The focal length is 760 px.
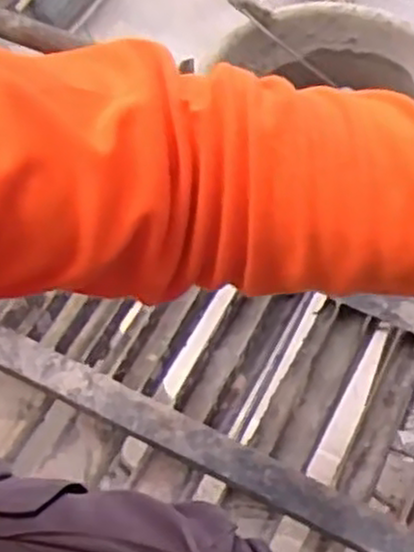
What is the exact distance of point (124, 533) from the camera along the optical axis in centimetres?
43.2

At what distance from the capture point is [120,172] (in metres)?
0.30

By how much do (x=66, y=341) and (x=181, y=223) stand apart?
1.869ft

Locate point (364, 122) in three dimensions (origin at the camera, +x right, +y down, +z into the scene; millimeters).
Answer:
(64, -63, 309)

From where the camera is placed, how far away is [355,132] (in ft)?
1.01

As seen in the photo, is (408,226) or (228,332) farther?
(228,332)

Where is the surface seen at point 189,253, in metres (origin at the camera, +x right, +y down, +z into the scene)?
(-0.008, -0.010, 0.340)

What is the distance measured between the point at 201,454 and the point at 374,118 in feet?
1.72

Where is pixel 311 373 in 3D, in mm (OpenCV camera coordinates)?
(115, 107, 835)

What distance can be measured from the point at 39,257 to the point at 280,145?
0.350 ft

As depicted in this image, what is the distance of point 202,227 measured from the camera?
0.33m

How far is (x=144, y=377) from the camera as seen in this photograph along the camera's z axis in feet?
2.76

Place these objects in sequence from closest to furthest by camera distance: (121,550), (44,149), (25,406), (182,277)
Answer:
(44,149) → (182,277) → (121,550) → (25,406)

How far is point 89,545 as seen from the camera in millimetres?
427

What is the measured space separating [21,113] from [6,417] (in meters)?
0.61

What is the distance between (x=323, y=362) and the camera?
0.84m

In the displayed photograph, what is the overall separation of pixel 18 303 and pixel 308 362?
335mm

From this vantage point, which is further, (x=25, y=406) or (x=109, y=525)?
(x=25, y=406)

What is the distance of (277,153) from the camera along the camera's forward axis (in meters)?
0.31

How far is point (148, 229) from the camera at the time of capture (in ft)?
1.04

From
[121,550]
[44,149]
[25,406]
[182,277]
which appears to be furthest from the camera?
[25,406]

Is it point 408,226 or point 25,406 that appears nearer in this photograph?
point 408,226

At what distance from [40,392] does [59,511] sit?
1.287 ft
